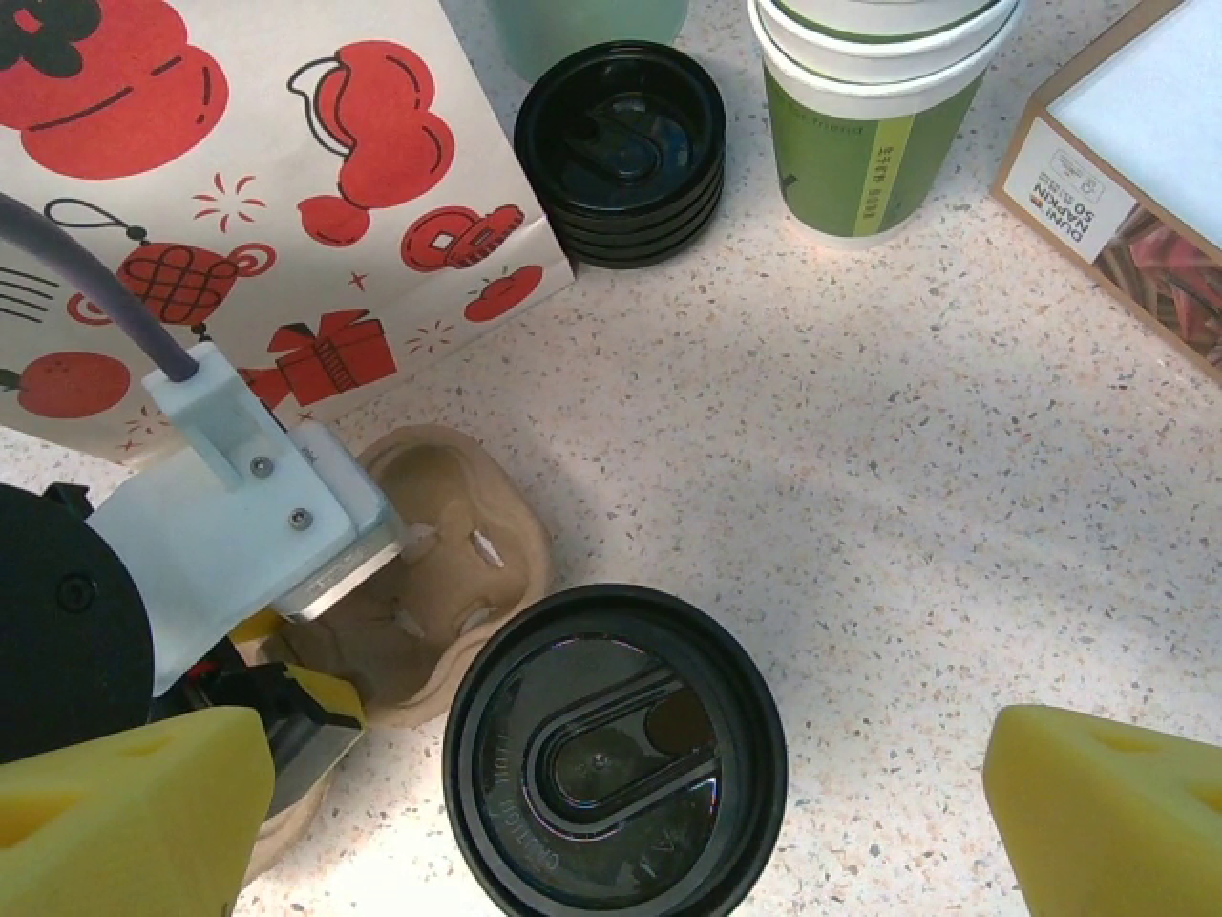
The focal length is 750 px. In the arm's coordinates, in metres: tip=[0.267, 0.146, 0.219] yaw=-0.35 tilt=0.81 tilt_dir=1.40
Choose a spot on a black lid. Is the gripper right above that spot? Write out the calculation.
Black lid: at (617, 740)
Going straight down, the gripper lands at: (694, 736)
Offset right in the picture ~ -0.019 m
Offset up in the picture ~ -0.001 m
Picture right, in the arm's axes = (cos(yaw), sin(yaw)) = (cos(-0.35), sin(-0.35)) = (0.939, -0.343)
Picture up, in the arm's axes = (-sin(yaw), cos(yaw)) = (0.343, 0.939)
Move = offset right * picture right + offset up * picture up = -0.019 * (0.939, -0.343) + (-0.001) * (0.343, 0.939) = (-0.018, 0.006) m
Goal = tip + move = (0.267, 0.146) + (-0.018, 0.006) = (0.249, 0.152) m
Length of the move = sqrt((-0.018)**2 + 0.006**2) = 0.019 m
Lined up (within 0.02 m)? 0.019 < 0.02, so yes
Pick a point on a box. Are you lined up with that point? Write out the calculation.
Box: at (1110, 170)
Going straight down, the gripper lands at: (694, 736)
Offset right in the picture ~ 0.152 m
Offset up in the picture ~ 0.188 m
Picture right, in the arm's axes = (cos(yaw), sin(yaw)) = (cos(-0.35), sin(-0.35)) = (0.939, -0.343)
Picture up, in the arm's axes = (-sin(yaw), cos(yaw)) = (0.343, 0.939)
Move = offset right * picture right + offset up * picture up = 0.152 * (0.939, -0.343) + 0.188 * (0.343, 0.939) = (0.207, 0.124) m
Goal = tip + move = (0.267, 0.146) + (0.207, 0.124) = (0.474, 0.270) m
Length of the move = sqrt(0.207**2 + 0.124**2) = 0.241 m
Lined up (within 0.02 m)? 0.241 >= 0.02, so no
